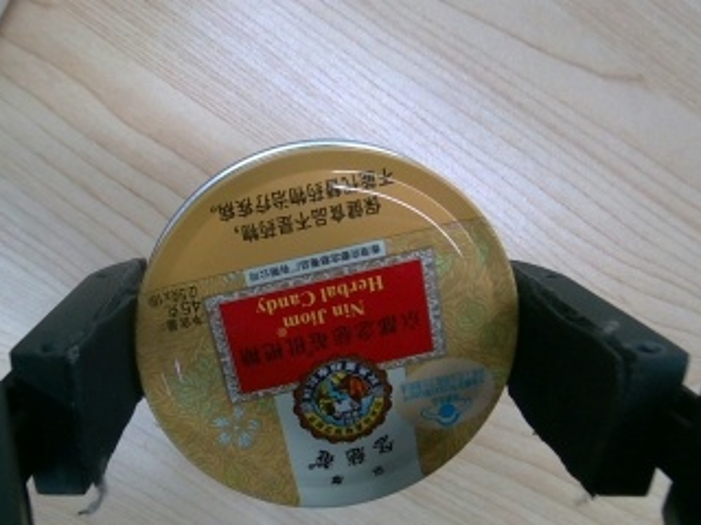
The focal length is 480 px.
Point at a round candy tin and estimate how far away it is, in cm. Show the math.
Pixel: (329, 307)
Endpoints: (139, 323), (515, 323)
Size in pixels = 515 - 139 = 376 px
Physical size ≈ 6.7 cm
Distance from the camera = focal length * physical size / size in pixels = 480 * 6.7 / 376 = 8.6 cm
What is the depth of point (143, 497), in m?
0.190
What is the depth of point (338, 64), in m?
0.163
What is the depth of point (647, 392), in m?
0.065
